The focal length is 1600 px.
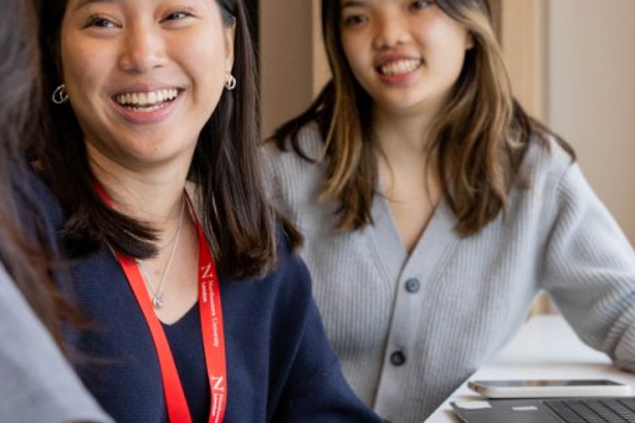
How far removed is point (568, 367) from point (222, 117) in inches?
31.5

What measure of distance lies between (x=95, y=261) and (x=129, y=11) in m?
0.35

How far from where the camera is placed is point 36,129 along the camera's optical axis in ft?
6.70

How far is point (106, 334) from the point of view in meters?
1.86

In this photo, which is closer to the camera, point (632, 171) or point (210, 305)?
point (210, 305)

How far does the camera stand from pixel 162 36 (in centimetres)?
206

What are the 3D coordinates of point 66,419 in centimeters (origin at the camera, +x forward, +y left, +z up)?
(88, 14, -11)

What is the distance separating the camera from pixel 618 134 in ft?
13.3

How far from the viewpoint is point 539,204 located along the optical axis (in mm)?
2755

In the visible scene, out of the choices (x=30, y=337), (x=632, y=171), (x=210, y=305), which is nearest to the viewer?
(x=30, y=337)

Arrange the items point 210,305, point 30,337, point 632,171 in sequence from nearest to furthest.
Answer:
1. point 30,337
2. point 210,305
3. point 632,171

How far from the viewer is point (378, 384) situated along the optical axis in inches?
106

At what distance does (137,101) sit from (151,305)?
0.27m

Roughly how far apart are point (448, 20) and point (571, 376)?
70cm

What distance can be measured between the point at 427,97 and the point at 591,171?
131 cm

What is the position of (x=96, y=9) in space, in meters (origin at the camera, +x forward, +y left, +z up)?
(2.06, 0.28, 0.26)

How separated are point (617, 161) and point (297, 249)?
2.02m

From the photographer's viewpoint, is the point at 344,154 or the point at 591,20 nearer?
the point at 344,154

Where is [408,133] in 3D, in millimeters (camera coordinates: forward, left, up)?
(2890, -163, 140)

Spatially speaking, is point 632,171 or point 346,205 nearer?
point 346,205

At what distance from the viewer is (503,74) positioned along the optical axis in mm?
2880

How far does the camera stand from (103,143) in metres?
2.07

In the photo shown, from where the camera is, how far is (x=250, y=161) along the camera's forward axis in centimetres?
218
